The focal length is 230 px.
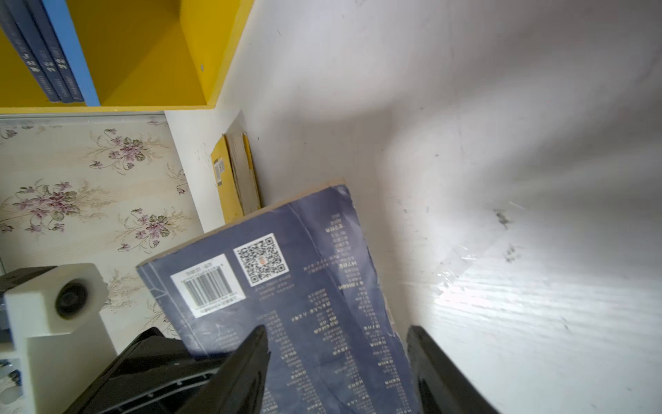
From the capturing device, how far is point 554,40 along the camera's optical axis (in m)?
0.086

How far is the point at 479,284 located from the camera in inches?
5.14

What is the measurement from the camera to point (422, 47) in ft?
0.393

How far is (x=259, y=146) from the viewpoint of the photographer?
0.936 feet

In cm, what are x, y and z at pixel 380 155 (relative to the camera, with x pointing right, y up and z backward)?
(3.0, 3.1, -15.6)

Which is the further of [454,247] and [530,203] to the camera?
[454,247]

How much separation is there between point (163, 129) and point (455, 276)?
887mm

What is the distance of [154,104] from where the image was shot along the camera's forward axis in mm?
308

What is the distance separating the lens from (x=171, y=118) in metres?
0.642

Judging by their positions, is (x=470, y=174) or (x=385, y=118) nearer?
(x=470, y=174)

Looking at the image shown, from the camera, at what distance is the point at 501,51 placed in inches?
3.84

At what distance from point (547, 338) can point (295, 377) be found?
13.9 cm

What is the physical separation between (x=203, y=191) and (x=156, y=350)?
0.473 meters

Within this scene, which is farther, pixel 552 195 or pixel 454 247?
pixel 454 247

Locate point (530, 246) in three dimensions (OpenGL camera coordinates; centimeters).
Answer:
(9.1, -1.8, -10.9)

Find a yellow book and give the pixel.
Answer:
(223,179)

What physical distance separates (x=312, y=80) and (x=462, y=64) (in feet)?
0.372

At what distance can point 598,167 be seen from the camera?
8.7cm
